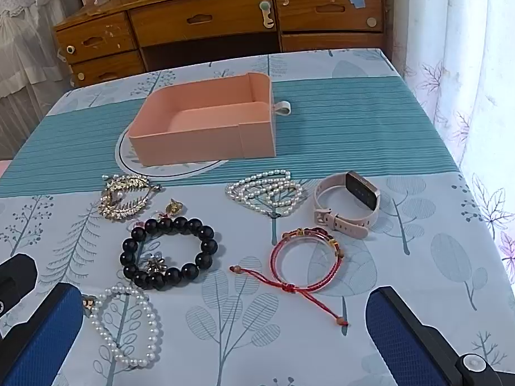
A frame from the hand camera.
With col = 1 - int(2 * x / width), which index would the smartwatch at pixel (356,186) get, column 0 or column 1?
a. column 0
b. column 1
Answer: a
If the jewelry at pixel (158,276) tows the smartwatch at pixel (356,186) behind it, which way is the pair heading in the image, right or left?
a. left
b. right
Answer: a
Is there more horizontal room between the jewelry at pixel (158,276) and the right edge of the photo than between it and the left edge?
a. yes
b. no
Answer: a
